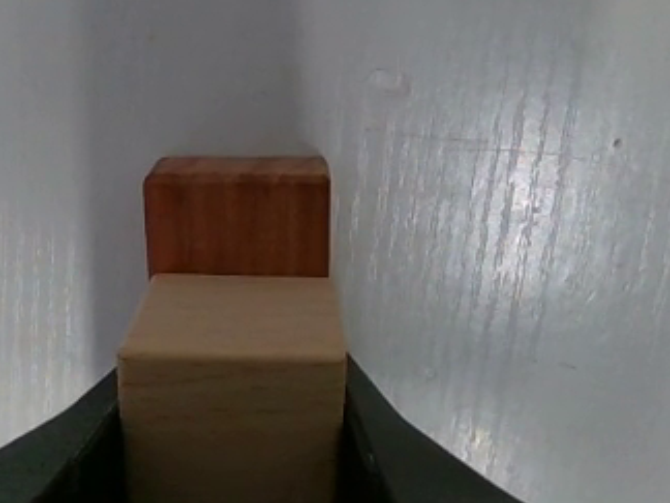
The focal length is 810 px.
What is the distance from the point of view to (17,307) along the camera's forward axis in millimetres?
146

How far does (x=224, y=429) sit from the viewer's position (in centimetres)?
10.6

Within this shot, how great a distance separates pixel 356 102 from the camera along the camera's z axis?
137 millimetres

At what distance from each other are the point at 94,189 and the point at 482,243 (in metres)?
0.069

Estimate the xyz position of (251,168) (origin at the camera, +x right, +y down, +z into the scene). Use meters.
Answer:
(-0.014, -0.013, 0.130)

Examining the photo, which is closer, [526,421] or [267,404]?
[267,404]

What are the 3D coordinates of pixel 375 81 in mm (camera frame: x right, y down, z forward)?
(6, -28, 136)

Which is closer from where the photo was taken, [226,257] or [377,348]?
[226,257]

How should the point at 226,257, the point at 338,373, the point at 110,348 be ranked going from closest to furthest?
the point at 338,373
the point at 226,257
the point at 110,348

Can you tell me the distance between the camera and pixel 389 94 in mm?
137

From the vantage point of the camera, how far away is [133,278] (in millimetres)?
145

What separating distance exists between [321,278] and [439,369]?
37 mm

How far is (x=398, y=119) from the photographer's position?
0.138 meters

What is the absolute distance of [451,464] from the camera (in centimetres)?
9.4

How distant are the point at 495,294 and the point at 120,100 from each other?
0.245 ft

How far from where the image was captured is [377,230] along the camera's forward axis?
14.5 cm

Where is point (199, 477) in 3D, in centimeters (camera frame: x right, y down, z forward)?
(-1.8, 3.1, 10.8)

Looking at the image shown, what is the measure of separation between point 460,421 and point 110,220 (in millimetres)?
77

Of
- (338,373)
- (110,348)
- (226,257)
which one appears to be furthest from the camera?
(110,348)

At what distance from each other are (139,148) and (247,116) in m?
0.019

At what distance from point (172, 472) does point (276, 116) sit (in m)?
0.061

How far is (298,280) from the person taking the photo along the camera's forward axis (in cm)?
12.9

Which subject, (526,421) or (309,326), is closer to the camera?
(309,326)
